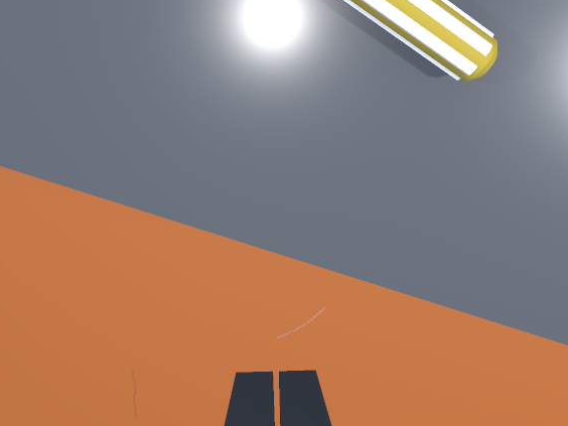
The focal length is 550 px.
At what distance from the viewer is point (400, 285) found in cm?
23.5

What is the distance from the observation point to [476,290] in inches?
9.33

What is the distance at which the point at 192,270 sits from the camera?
0.230 meters

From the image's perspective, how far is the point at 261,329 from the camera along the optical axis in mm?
241

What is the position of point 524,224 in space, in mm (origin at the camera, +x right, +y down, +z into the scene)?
(99, 5, 228)

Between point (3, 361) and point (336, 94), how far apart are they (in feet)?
0.607

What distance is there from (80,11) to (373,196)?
131 mm

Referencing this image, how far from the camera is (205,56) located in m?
0.201

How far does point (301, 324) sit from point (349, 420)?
0.056m

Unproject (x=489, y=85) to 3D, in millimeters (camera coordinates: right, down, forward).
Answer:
(78, -49, 209)

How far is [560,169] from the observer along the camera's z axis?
0.726 ft

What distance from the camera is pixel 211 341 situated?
0.242 m

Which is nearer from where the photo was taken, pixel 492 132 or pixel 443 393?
pixel 492 132

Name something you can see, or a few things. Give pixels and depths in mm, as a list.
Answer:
- screwdriver (415, 15): 183 mm

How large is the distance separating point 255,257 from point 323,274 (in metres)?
0.030

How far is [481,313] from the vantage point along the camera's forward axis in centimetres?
24.1
